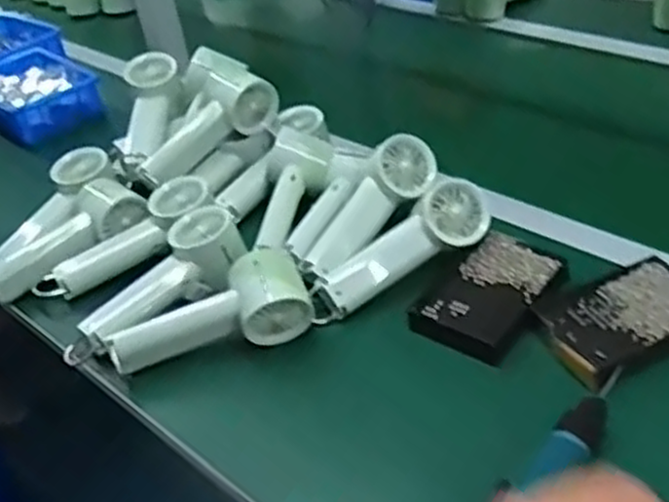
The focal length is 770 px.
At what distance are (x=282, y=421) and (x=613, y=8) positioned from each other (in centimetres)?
97.3

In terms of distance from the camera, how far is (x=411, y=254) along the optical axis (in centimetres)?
71.8

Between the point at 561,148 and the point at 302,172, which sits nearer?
the point at 302,172

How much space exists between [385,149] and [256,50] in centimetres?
157.3

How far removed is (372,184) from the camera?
2.501 feet

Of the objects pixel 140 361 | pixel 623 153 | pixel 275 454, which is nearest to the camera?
pixel 140 361

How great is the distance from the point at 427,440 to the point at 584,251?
0.245 m

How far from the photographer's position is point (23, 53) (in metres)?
1.287

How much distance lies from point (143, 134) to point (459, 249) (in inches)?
16.55

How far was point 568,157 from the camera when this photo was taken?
1212mm

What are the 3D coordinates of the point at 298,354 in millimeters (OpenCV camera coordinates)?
(-34, 98, 727)

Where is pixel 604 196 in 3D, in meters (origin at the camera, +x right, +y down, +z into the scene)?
(0.440, -0.089, 1.231)

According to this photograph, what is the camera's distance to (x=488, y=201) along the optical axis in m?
0.720

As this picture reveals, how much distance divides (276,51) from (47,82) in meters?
1.138

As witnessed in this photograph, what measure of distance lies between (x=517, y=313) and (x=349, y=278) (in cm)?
15.6

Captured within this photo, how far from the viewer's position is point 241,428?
73.0cm

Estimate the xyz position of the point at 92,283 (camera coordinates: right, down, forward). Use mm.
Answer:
(-247, 33, 793)

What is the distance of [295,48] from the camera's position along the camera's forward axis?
2.212m

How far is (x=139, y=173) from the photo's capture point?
2.855 feet

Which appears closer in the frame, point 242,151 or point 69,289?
point 69,289

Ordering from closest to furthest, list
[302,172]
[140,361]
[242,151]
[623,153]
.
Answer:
[140,361]
[302,172]
[242,151]
[623,153]

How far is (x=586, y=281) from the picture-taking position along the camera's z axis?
0.685 metres

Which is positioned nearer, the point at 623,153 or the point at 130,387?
the point at 130,387
